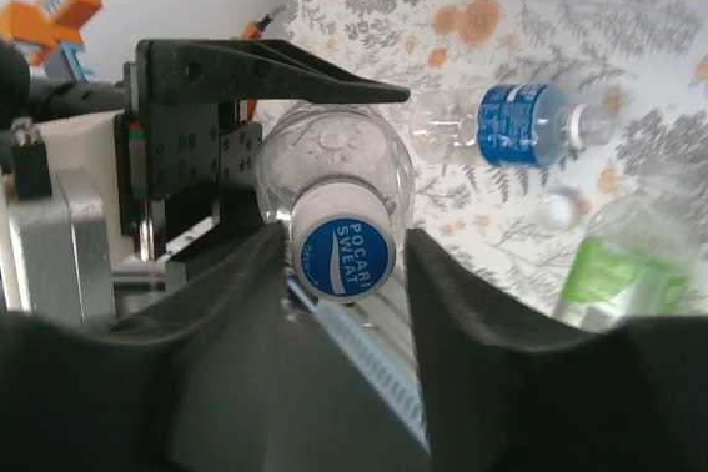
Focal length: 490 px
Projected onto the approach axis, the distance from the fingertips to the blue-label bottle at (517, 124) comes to 17 cm.
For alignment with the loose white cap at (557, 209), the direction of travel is right.
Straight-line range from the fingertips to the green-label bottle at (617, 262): 22 cm.
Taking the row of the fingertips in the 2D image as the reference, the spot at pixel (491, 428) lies below it.
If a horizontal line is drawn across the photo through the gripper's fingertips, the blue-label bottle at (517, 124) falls above it.
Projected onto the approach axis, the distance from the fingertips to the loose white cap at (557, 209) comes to 15 cm.
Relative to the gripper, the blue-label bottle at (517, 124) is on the right.
